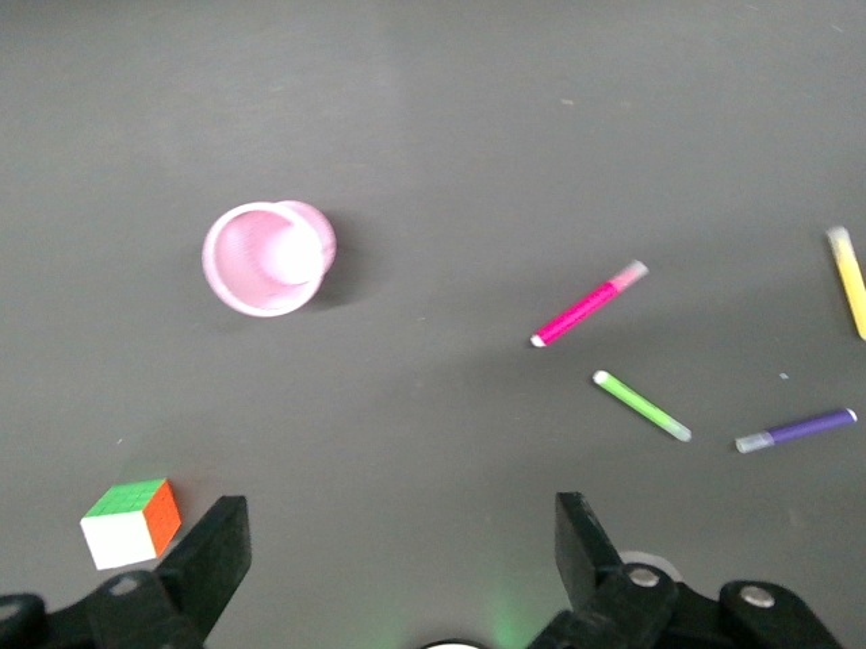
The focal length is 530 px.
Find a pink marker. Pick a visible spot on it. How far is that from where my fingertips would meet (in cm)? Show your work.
Where the fingertips would meet: at (404, 528), depth: about 16.4 cm
Pink marker: at (636, 269), depth: about 53.3 cm
Ahead = object depth - fingertip depth = 53.3 - 16.4 = 36.9 cm
Right of the fingertips: about 21.3 cm
Down from the fingertips: about -12.4 cm
Distance = sqrt(ahead^2 + right^2 + down^2) = sqrt(36.9^2 + 21.3^2 + (-12.4)^2) = 44.4 cm
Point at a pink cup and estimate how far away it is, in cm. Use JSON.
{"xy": [268, 250], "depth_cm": 50.1}
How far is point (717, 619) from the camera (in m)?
0.098
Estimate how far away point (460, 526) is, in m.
0.607
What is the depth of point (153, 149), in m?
0.474
